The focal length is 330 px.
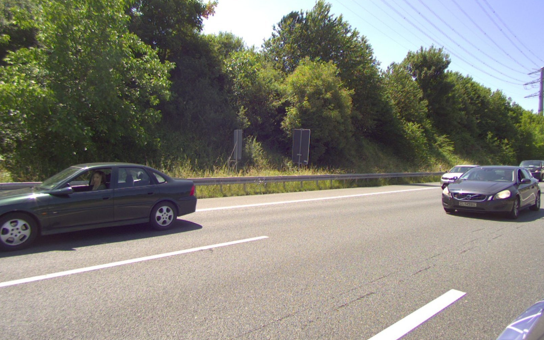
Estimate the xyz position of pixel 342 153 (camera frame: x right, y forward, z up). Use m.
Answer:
(5.54, 26.73, 1.25)

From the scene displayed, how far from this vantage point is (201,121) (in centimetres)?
1977

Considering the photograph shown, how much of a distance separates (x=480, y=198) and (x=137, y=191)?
8.96m

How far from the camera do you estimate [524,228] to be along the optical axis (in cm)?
807

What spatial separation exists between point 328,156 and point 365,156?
643 cm

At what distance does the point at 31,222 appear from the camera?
17.7 feet

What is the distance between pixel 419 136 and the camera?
1383 inches

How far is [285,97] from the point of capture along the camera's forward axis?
26151 mm

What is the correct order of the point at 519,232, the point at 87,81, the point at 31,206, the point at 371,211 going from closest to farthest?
1. the point at 31,206
2. the point at 519,232
3. the point at 371,211
4. the point at 87,81

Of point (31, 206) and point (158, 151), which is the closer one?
point (31, 206)

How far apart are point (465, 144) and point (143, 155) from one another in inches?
2026

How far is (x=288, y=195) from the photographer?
1488 cm

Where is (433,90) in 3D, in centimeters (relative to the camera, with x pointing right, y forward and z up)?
(2376, 5097, 1134)

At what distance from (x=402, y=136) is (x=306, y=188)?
68.6ft

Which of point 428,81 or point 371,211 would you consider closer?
point 371,211

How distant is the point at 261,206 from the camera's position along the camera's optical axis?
435 inches

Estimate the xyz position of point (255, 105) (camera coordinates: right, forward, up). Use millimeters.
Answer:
(-1254, 25037, 4671)

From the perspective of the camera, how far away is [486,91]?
6464 centimetres

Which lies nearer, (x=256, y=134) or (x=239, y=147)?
(x=239, y=147)

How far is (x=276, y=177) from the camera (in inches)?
672

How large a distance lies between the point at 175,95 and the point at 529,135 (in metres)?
72.9

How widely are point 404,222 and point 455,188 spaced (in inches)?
109

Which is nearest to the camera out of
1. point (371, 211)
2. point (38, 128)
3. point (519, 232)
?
point (519, 232)
